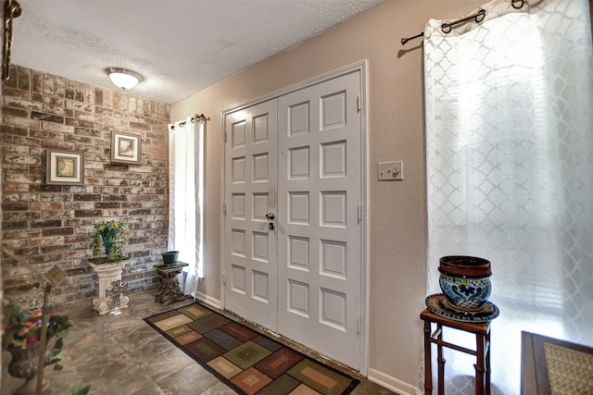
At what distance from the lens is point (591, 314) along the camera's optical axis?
107 cm

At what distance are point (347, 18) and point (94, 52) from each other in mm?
2236

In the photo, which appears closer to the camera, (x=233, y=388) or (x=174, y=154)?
(x=233, y=388)

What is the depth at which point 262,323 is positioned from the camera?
2.40 metres

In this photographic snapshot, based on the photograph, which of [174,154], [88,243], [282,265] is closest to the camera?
[282,265]

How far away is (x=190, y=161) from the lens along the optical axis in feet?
10.5

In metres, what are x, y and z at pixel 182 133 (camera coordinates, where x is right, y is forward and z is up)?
(-1.48, 3.33, 0.83)

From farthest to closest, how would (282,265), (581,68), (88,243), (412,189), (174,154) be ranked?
(174,154) → (88,243) → (282,265) → (412,189) → (581,68)

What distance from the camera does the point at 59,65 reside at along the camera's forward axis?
2516 mm

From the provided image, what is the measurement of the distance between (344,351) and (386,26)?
2262 millimetres

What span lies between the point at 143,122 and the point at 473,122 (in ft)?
11.9

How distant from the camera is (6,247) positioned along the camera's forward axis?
1.95ft

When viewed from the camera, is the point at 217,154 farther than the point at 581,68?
Yes

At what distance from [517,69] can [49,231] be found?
399 centimetres

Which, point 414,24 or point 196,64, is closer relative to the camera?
point 414,24

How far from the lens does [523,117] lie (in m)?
1.22

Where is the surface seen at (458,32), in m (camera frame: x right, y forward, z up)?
(0.88, 1.40, 0.90)

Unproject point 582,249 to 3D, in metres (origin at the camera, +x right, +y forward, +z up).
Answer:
(1.21, 1.09, -0.22)

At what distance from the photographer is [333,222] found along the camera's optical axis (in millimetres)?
1937

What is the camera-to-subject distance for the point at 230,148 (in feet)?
9.05

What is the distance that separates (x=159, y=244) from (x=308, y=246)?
7.92ft

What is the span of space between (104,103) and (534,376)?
4.14 metres

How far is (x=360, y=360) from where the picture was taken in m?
1.76
